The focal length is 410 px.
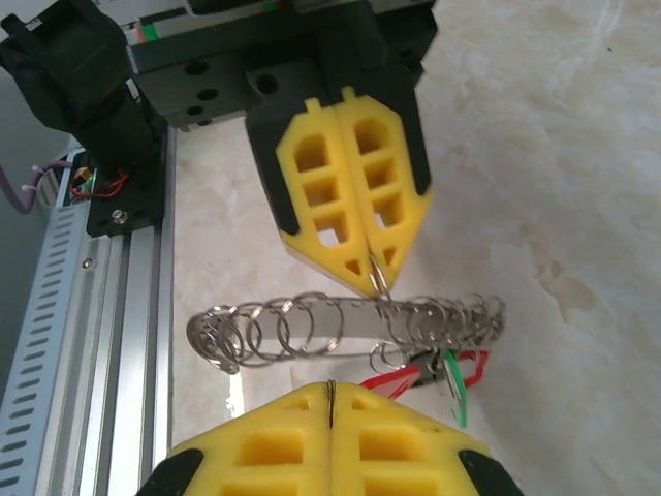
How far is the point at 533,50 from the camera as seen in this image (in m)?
0.41

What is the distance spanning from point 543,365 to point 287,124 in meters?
0.22

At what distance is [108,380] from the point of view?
0.29 m

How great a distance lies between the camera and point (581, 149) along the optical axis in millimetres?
334

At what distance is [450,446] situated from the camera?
64 mm

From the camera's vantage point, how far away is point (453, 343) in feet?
0.57

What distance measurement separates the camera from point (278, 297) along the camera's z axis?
305 millimetres

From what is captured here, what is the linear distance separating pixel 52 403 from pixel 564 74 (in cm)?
51.7

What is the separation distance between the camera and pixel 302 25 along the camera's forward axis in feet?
0.38

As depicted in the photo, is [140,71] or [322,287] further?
[322,287]

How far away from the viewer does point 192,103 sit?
0.13 m

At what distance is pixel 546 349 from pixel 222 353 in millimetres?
207

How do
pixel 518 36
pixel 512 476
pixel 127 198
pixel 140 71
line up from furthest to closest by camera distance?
pixel 518 36 → pixel 127 198 → pixel 512 476 → pixel 140 71

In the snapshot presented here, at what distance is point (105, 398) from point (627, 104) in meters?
0.48

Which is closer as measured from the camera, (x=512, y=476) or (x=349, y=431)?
(x=349, y=431)

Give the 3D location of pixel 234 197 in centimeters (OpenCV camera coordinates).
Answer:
(-8.7, -5.0, 37.0)

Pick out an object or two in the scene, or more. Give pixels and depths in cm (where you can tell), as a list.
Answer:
- aluminium rail (94, 311): 32.8 cm
- keyring (311, 331)
- green key (454, 397)

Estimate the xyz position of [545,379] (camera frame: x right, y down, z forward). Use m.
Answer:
(0.130, 0.077, 0.244)
